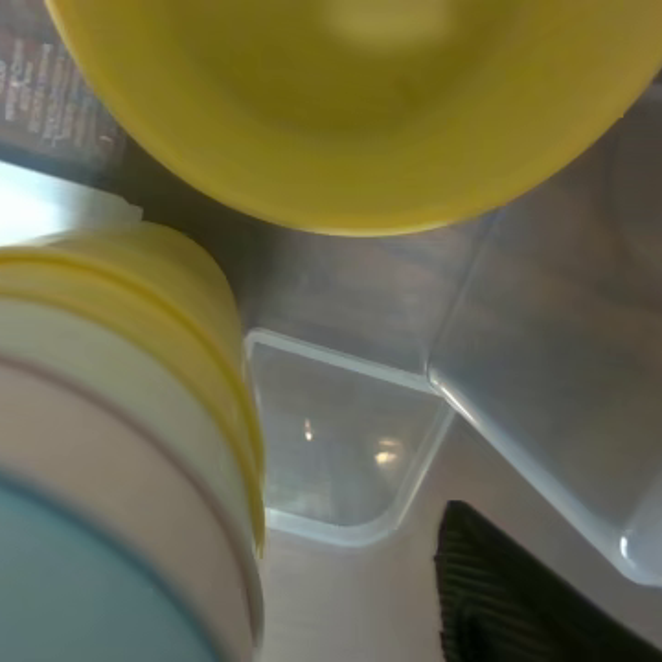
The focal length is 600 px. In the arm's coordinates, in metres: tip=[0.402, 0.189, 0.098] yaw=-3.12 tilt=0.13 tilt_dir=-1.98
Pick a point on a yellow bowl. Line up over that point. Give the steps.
Yellow bowl: pixel (357, 116)
Spot straight below the gripper: (248, 336)
Offset right in the image: about 0.027 m
Offset up in the image: about 0.068 m
Image right, in the arm's axes = (cos(yaw), sin(yaw)) = (cos(-3.12), sin(-3.12)) = (-1.000, -0.022)
Image up, in the arm's axes = (-sin(yaw), cos(yaw)) = (0.022, -1.000)
Move = offset right * image right + offset up * image up = 0.027 * (-1.000, -0.022) + 0.068 * (0.022, -1.000) = (-0.026, -0.069) m
Goal = tip + move = (0.402, 0.189) + (-0.026, -0.069) = (0.376, 0.120) m
Distance to move = sqrt((-0.026)^2 + (-0.069)^2) = 0.074 m
Already lined up (within 0.02 m)? 0.074 >= 0.02, so no
